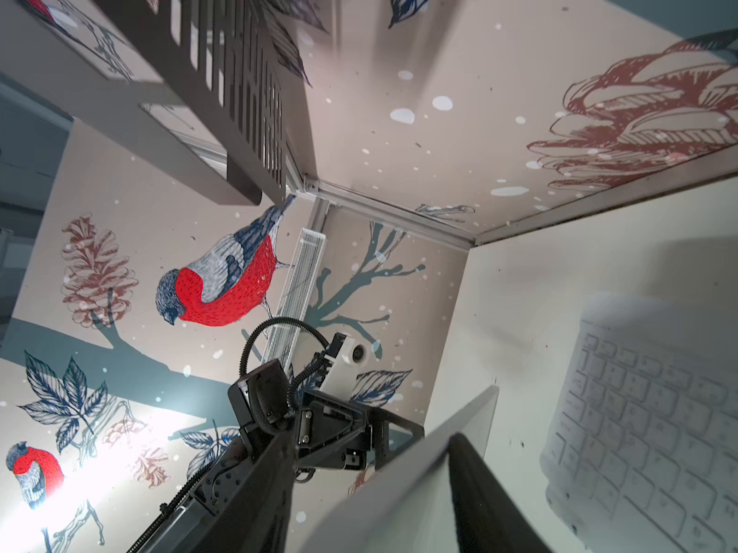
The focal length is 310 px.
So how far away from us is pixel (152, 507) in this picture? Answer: approximately 71.6 centimeters
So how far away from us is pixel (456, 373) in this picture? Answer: approximately 58.3 centimeters
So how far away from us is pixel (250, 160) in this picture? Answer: approximately 20.9 centimeters
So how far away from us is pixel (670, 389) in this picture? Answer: approximately 18.5 centimeters
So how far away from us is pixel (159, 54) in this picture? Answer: approximately 10.5 centimeters
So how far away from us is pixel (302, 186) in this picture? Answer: approximately 67.5 centimeters
